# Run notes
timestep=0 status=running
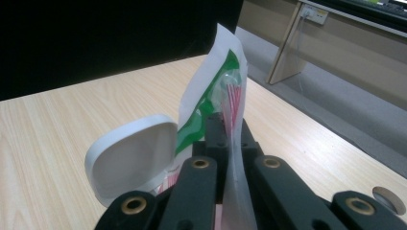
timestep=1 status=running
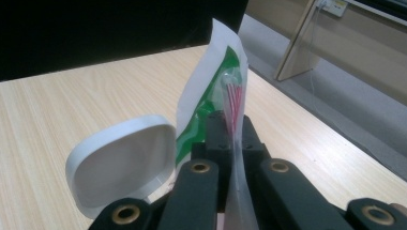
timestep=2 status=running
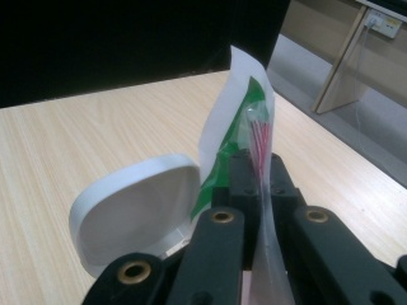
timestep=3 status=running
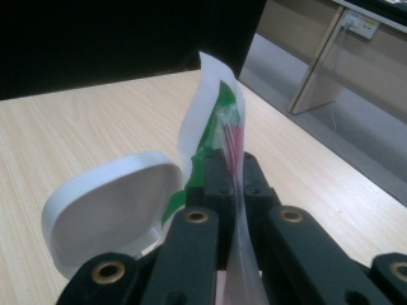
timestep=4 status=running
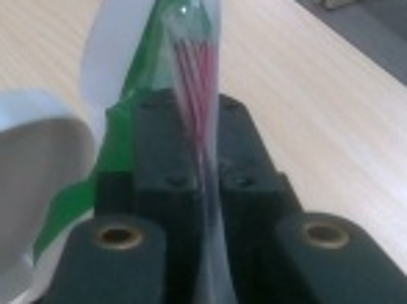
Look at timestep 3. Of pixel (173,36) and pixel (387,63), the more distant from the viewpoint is pixel (387,63).
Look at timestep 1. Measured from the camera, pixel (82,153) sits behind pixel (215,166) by 0.05m.
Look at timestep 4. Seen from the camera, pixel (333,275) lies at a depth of 0.07m.
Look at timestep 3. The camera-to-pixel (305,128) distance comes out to 1.75m.
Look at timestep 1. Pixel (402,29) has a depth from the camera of 1.16m.
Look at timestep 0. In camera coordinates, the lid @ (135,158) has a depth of 0.16m.
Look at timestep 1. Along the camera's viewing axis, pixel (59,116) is 0.36m out.
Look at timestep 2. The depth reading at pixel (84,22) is 0.59m.
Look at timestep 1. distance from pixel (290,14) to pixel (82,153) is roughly 1.67m
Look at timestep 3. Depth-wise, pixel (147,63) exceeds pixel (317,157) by 0.34m.
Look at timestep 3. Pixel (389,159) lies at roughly 1.72m from the camera.
